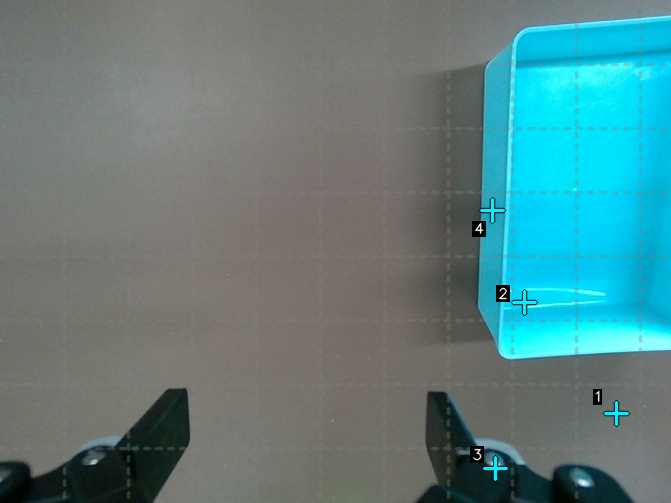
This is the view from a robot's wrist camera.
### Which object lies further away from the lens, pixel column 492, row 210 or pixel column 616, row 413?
Between pixel column 492, row 210 and pixel column 616, row 413, the more distant from the lens is pixel column 616, row 413.

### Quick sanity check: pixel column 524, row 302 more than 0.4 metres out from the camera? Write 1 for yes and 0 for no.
1

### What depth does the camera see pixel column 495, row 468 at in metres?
In this image, the depth of pixel column 495, row 468 is roughly 0.100 metres.

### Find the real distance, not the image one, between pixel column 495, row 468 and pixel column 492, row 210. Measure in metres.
Pixel column 492, row 210 lies at a distance from pixel column 495, row 468 of about 0.387 metres.

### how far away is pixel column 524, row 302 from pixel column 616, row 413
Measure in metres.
A string stretched from pixel column 616, row 413 to pixel column 524, row 302 would measure 0.230 metres.

